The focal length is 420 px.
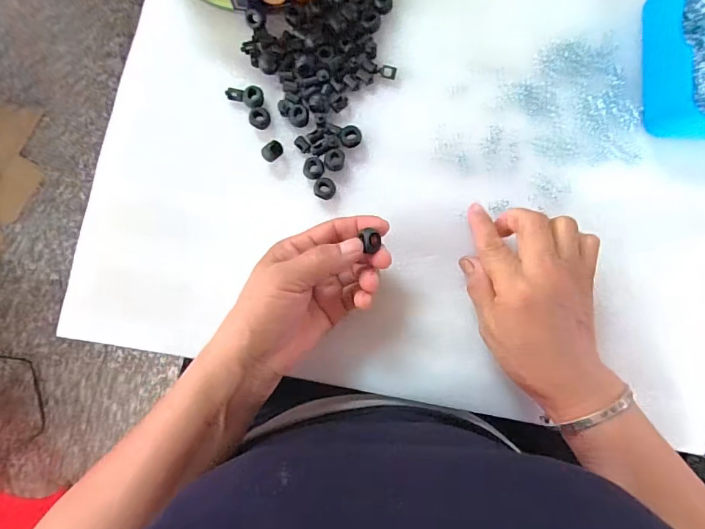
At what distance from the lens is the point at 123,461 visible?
0.267 meters

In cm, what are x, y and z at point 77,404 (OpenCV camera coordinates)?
(-56.1, 28.5, 85.7)

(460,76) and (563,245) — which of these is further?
(460,76)

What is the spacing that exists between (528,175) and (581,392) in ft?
0.566

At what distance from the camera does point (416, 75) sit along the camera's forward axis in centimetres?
35.5

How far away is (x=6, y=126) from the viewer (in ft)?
3.106

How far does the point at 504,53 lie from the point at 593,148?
0.356 feet

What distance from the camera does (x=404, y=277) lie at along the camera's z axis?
0.342 metres

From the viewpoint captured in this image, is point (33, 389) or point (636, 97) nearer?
point (636, 97)

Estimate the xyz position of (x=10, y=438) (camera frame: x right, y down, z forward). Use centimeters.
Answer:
(-70.1, 35.8, 86.2)

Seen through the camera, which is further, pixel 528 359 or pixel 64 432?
pixel 64 432

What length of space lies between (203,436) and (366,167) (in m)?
0.236

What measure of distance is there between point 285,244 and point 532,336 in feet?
0.588

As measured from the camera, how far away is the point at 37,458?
0.848 m

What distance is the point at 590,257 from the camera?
0.293 metres

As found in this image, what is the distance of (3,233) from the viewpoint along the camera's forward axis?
36.03 inches

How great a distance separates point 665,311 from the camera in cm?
33.8

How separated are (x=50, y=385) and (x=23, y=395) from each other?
62mm

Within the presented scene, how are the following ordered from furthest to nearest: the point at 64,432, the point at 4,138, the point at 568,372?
1. the point at 4,138
2. the point at 64,432
3. the point at 568,372

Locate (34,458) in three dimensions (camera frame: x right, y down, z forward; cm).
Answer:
(-64.3, 39.1, 84.8)

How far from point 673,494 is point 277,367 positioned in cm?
26.7

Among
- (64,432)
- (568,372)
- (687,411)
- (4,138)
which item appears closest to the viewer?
(568,372)

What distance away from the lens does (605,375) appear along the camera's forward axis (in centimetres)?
28.7
